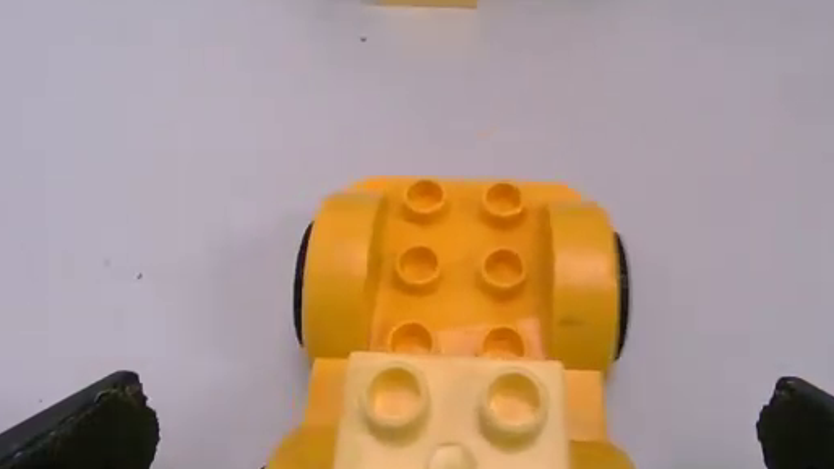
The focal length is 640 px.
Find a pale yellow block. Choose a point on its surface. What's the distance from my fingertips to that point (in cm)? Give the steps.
Where the fingertips would meet: at (455, 411), depth ≈ 9.5 cm
Pale yellow block: at (450, 460), depth ≈ 8.4 cm
Ahead = object depth - fingertip depth = 8.4 - 9.5 = -1.1 cm
Right of the fingertips ≈ -0.1 cm
Down from the fingertips ≈ 0.3 cm
Straight-line distance = √(ahead² + right² + down²) = √((-1.1)² + (-0.1)² + 0.3²) = 1.1 cm
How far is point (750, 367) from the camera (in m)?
0.134
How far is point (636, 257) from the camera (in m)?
0.151
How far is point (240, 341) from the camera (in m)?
0.137
